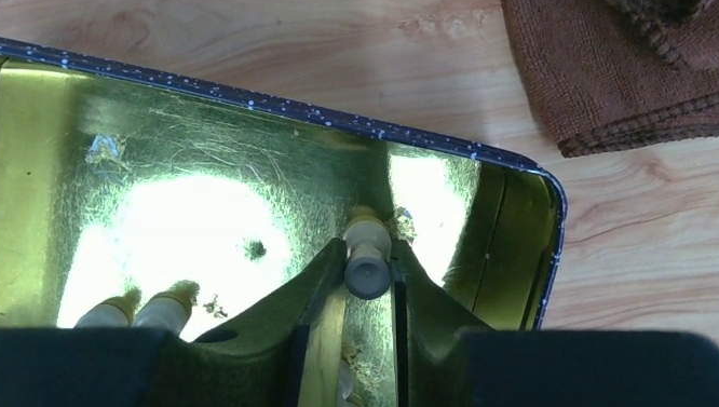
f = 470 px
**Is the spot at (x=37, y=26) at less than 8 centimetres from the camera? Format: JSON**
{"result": false}

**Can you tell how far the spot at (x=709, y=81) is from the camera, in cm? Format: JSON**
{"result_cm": 14.6}

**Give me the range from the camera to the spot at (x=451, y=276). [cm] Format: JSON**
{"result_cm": 16.7}

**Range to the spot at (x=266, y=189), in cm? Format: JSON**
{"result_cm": 16.0}

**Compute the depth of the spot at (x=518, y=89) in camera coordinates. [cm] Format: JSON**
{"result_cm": 15.7}

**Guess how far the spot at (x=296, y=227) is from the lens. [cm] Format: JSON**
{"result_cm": 16.3}

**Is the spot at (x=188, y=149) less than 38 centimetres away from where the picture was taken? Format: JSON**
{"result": true}

